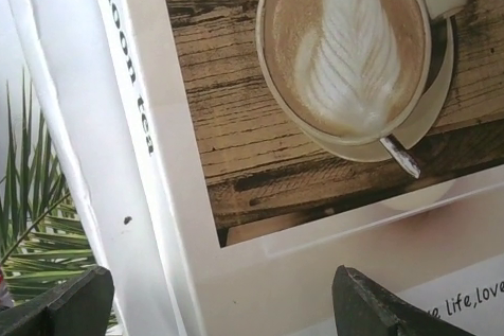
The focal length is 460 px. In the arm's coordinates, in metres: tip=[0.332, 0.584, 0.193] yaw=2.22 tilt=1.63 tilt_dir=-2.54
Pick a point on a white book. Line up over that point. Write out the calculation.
White book: at (284, 201)
Spot straight below the gripper: (219, 276)
Error right in the image ≈ 0.027 m
Error up in the image ≈ 0.019 m
Image right, in the arm's axes = (cos(yaw), sin(yaw)) = (cos(2.22), sin(2.22)) = (-0.605, 0.797)
Image up, in the arm's axes = (-sin(yaw), cos(yaw)) = (-0.797, -0.605)
Move = error right × image right + error up × image up = 0.027 × (-0.605, 0.797) + 0.019 × (-0.797, -0.605) = (-0.031, 0.010) m
New position = tip + move = (0.332, 0.584) + (-0.031, 0.010) = (0.301, 0.594) m
Length of the move = √((-0.031)² + 0.010²) = 0.033 m
Already lined up (within 0.02 m)? 0.033 ≥ 0.02, so no
